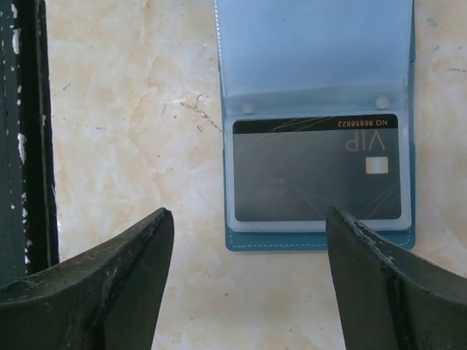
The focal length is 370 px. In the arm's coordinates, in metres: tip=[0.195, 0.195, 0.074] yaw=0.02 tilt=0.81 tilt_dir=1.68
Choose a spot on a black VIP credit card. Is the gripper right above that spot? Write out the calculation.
Black VIP credit card: pixel (316, 163)
Where the gripper would land: (259, 199)
Gap right in the picture ≈ 0.029 m
Gap up in the picture ≈ 0.018 m
Picture right, in the arm's axes = (cos(yaw), sin(yaw)) = (cos(0.02), sin(0.02)) = (1.000, 0.020)
Picture up, in the arm's axes = (-sin(yaw), cos(yaw)) = (-0.020, 1.000)
Move = gap right × picture right + gap up × picture up = 0.029 × (1.000, 0.020) + 0.018 × (-0.020, 1.000) = (0.029, 0.019) m
New position = tip + move = (0.195, 0.195) + (0.029, 0.019) = (0.224, 0.214) m
Distance to move = √(0.029² + 0.019²) = 0.035 m
Lined up (within 0.02 m)? 0.035 ≥ 0.02, so no
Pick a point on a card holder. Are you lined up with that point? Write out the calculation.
Card holder: pixel (316, 16)
Where the gripper would land: (259, 199)
Gap right in the picture ≈ 0.028 m
Gap up in the picture ≈ 0.090 m
Picture right, in the arm's axes = (cos(yaw), sin(yaw)) = (cos(0.02), sin(0.02)) = (1.000, 0.020)
Picture up, in the arm's axes = (-sin(yaw), cos(yaw)) = (-0.020, 1.000)
Move = gap right × picture right + gap up × picture up = 0.028 × (1.000, 0.020) + 0.090 × (-0.020, 1.000) = (0.026, 0.091) m
New position = tip + move = (0.195, 0.195) + (0.026, 0.091) = (0.221, 0.286) m
Distance to move = √(0.026² + 0.091²) = 0.095 m
Lined up (within 0.02 m)? 0.095 ≥ 0.02, so no
